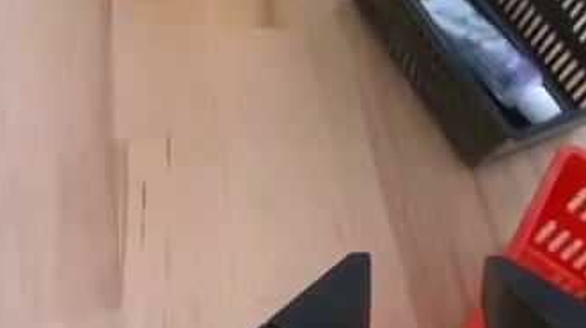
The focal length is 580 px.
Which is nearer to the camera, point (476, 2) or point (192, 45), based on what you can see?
point (192, 45)

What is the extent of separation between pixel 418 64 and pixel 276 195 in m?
0.09

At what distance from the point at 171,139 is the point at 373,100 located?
0.10 m

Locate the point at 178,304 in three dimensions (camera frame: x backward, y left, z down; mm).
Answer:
(-221, 41, 52)

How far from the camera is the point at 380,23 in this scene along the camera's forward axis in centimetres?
29.8

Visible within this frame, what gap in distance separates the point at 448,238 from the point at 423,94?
0.248 feet

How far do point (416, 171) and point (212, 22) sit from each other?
12.6cm

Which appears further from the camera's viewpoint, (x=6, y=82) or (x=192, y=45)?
(x=192, y=45)

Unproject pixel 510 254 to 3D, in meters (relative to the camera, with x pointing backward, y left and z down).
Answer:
(-0.189, -0.075, 0.031)

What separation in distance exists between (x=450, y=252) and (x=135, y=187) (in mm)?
135

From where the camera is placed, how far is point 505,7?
0.33 m

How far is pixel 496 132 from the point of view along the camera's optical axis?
23.2 cm

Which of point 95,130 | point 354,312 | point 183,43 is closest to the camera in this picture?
point 354,312

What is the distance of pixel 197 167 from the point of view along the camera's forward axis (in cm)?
25.3

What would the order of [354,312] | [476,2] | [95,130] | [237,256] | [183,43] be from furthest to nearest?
1. [476,2]
2. [183,43]
3. [95,130]
4. [237,256]
5. [354,312]

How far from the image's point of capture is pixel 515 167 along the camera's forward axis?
28.1 cm

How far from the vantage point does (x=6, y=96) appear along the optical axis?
10.16 inches

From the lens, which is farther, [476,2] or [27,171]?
[476,2]

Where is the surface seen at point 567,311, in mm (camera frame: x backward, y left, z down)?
(-75, -38, 21)

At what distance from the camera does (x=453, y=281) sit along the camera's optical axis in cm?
24.2

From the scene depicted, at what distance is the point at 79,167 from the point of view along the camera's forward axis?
0.25m

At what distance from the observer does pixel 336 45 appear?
0.30 metres

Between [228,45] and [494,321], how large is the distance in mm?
227
